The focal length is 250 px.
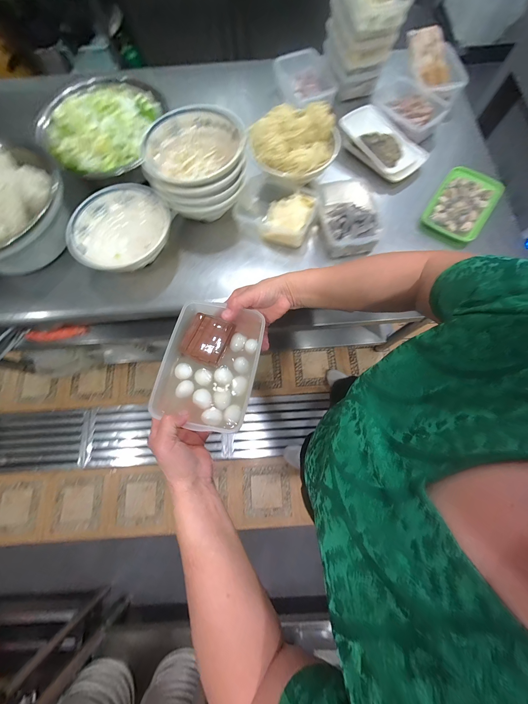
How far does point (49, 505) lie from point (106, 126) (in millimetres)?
1463

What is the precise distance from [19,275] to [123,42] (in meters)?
1.734

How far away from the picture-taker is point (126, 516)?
113.3 centimetres

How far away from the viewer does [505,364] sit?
0.199 meters

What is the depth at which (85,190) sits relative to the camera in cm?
61.6

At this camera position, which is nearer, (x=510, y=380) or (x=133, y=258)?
(x=510, y=380)

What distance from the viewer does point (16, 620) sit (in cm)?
94.5

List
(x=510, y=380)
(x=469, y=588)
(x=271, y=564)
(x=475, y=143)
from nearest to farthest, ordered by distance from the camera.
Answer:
(x=469, y=588)
(x=510, y=380)
(x=475, y=143)
(x=271, y=564)

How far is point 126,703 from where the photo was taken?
0.757 metres

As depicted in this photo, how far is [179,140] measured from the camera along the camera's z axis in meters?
0.564

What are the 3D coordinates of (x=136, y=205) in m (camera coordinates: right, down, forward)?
(-0.299, -0.343, 0.592)

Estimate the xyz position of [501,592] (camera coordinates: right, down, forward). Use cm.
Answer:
(13.1, 13.2, 13.9)

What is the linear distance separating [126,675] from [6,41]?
10.047 feet

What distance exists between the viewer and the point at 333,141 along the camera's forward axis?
24.01 inches

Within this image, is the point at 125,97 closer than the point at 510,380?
No

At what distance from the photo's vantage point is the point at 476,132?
714mm

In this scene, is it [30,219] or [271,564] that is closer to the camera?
[30,219]

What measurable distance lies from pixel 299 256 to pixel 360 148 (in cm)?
33.7

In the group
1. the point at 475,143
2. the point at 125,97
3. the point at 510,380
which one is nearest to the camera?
the point at 510,380

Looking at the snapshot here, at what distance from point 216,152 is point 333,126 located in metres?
0.288

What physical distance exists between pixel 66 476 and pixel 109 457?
0.192 metres

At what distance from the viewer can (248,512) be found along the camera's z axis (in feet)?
3.737

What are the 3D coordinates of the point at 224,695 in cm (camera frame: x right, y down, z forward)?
(-3.6, 31.1, 22.8)
